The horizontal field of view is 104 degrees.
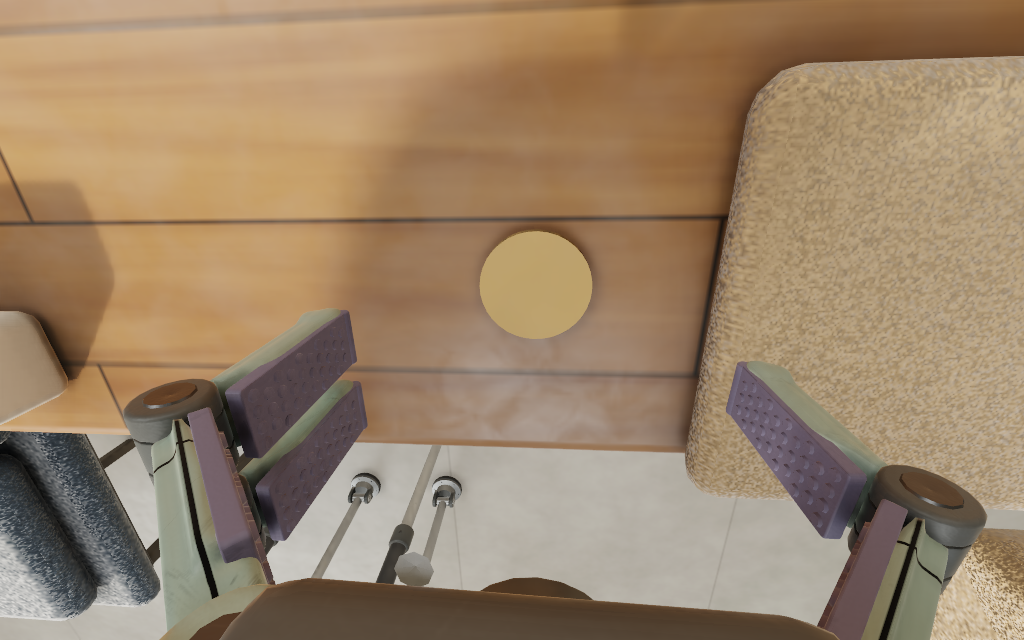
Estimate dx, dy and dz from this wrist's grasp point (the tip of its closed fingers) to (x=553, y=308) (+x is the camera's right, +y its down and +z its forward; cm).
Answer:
(1.4, -2.5, 8.6)

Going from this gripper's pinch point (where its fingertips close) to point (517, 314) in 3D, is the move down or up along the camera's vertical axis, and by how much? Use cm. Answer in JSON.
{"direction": "up", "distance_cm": 2.2}

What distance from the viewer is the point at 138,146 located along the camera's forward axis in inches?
8.14

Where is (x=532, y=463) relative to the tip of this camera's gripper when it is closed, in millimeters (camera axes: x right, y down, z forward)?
(55, 430, 1123)

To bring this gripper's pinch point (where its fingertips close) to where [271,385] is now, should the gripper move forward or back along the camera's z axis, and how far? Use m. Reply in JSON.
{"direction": "back", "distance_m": 0.039}

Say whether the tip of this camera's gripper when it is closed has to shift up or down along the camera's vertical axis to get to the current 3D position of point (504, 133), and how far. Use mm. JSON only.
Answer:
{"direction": "up", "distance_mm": 108}

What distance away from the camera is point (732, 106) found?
0.594 ft

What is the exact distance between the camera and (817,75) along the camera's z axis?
0.491 feet

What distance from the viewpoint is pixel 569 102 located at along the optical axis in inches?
7.29

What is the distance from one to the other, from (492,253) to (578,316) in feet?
0.19

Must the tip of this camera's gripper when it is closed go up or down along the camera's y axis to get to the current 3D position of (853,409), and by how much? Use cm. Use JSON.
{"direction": "down", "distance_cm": 2.5}

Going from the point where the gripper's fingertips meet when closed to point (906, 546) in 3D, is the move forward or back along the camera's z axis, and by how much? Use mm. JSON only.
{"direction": "back", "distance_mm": 66}

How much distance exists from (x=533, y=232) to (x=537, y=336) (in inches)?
2.28

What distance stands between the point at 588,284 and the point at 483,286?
0.183 ft

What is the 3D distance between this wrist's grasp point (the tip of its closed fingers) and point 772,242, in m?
0.12

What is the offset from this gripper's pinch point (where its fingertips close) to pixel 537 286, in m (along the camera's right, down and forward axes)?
(0.005, -0.037, 0.082)

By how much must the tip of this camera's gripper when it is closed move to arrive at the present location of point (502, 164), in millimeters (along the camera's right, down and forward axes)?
(-14, -95, 66)

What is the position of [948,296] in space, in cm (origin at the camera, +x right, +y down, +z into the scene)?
(18.7, -1.0, 17.2)

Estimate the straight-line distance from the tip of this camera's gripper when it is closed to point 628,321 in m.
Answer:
0.11

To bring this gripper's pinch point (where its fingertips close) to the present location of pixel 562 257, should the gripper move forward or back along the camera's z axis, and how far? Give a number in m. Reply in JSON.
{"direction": "forward", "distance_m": 0.076}
